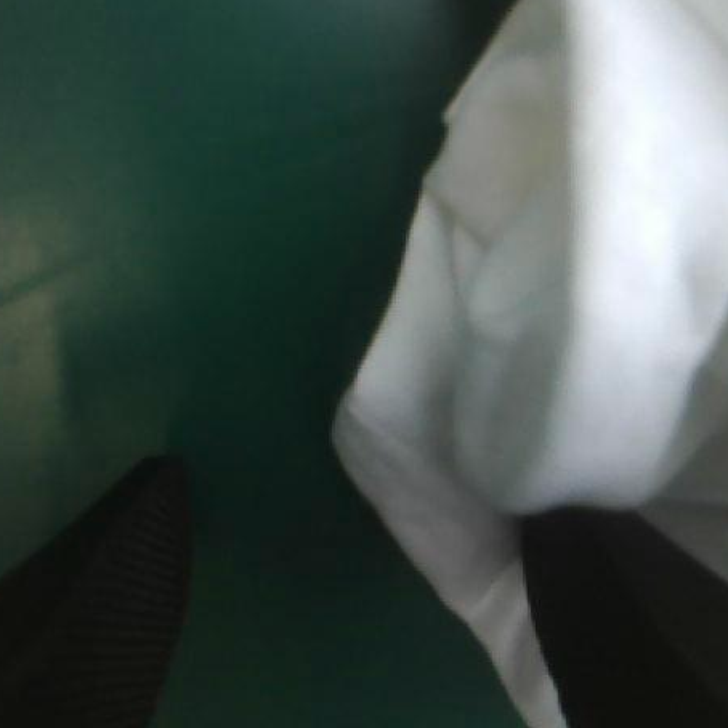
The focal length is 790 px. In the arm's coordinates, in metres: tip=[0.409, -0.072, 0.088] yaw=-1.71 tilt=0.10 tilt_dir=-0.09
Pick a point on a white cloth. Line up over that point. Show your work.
White cloth: pixel (630, 319)
Going straight down, the gripper lands at: (365, 493)
Gap right in the picture ≈ 0.035 m
Gap up in the picture ≈ 0.032 m
Picture right, in the arm's axes = (cos(yaw), sin(yaw)) = (cos(-1.71), sin(-1.71)) = (-0.139, -0.990)
Picture up, in the arm's axes = (-sin(yaw), cos(yaw)) = (0.990, -0.139)
Move = gap right × picture right + gap up × picture up = 0.035 × (-0.139, -0.990) + 0.032 × (0.990, -0.139) = (0.027, -0.039) m
Target = tip + move = (0.409, -0.072) + (0.027, -0.039) = (0.436, -0.111) m
Length of the move = √(0.027² + (-0.039)²) = 0.047 m
Lined up before moving (within 0.02 m)? 0.047 ≥ 0.02, so no
